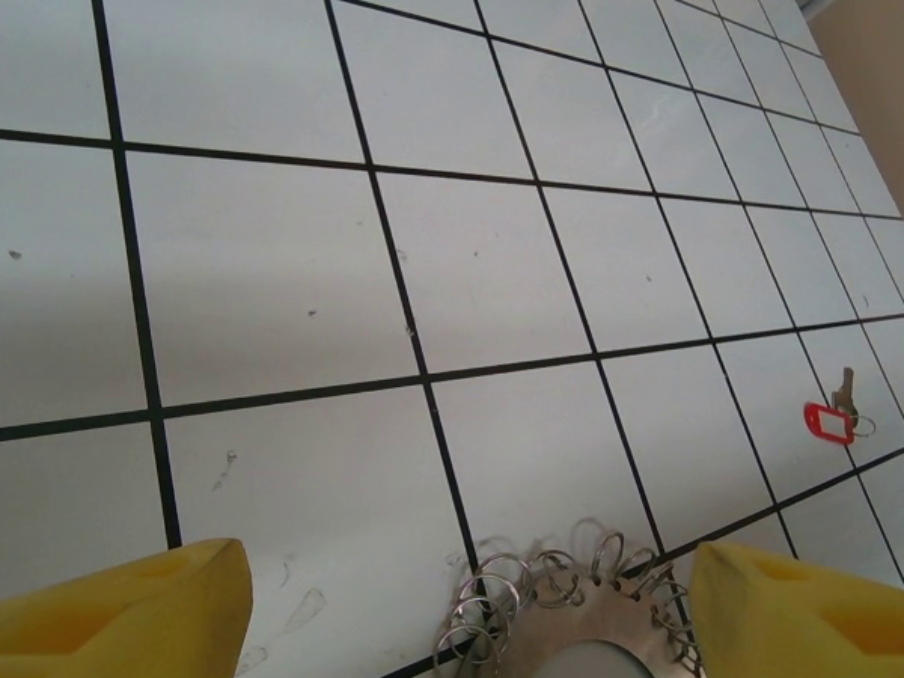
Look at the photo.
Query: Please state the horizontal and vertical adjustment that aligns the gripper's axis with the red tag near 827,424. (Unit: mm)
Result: right: 237; down: 141
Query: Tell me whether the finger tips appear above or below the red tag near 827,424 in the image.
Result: below
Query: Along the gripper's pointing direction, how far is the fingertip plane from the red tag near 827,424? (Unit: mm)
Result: 258
